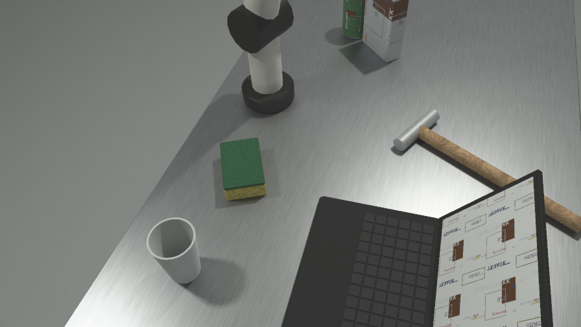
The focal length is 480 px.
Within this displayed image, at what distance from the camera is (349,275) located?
2.380ft

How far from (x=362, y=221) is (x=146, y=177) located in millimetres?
1409

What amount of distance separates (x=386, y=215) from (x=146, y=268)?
0.398 m

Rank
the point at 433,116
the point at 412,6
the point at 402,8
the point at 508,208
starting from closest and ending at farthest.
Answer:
the point at 508,208, the point at 433,116, the point at 402,8, the point at 412,6

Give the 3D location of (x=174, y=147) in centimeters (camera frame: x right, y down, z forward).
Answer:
(-51.0, -7.0, 210.1)

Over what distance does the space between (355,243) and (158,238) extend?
0.994 ft

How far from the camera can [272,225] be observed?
2.641 feet

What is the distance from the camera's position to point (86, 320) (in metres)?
0.713

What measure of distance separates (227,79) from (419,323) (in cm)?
64.9

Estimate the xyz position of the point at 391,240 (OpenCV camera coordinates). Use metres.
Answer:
(0.161, 0.122, 0.760)

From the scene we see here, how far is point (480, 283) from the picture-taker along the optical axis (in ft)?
2.054

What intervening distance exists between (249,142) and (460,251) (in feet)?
1.341

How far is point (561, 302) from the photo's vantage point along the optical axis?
0.694 meters

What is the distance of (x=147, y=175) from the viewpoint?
2.004 m

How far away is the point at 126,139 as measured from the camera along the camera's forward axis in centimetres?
214.7

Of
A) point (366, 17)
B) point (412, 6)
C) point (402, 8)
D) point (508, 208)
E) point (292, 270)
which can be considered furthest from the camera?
point (412, 6)

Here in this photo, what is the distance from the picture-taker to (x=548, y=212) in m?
0.777

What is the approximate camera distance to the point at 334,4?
48.65 inches

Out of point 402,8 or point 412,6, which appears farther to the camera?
point 412,6

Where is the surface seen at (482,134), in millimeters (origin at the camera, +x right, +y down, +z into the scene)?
(367, -55, 915)

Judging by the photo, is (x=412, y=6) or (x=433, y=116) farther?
(x=412, y=6)

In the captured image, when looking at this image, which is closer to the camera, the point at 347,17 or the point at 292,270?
the point at 292,270

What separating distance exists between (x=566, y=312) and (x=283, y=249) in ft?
1.386
